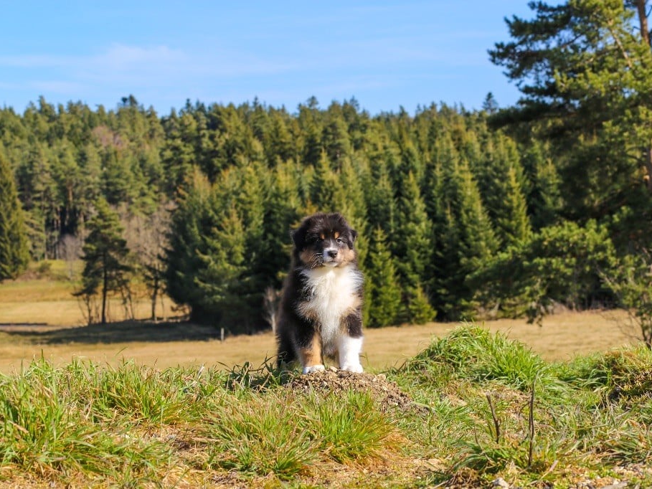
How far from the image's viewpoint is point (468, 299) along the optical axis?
5607 cm

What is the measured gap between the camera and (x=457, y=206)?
5822 centimetres

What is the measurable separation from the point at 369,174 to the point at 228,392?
63.5 m

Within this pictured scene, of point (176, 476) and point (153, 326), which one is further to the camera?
point (153, 326)

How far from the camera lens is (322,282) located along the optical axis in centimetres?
614

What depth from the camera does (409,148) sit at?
7054 centimetres

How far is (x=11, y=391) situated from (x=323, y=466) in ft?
6.39

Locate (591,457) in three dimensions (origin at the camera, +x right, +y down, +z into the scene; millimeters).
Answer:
(1499, 1205, 3907)

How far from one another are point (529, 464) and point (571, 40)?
21466mm

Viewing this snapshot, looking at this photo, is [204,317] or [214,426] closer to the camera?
[214,426]

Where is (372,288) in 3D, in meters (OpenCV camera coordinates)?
(3.78, 3.58, 55.92)

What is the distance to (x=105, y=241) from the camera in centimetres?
6994

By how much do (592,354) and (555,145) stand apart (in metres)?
18.2

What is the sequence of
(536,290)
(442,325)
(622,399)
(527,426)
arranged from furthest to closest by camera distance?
(442,325) → (536,290) → (622,399) → (527,426)

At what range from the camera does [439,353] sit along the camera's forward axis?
688 cm

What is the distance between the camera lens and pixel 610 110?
68.5ft

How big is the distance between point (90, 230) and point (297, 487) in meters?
72.8

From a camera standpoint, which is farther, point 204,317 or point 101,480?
point 204,317

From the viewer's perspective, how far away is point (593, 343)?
120ft

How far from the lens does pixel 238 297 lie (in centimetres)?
5730

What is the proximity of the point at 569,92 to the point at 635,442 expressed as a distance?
20363 mm

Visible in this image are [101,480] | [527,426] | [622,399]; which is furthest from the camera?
[622,399]

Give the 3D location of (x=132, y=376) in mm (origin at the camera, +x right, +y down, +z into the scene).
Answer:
(-1369, 935, 4852)
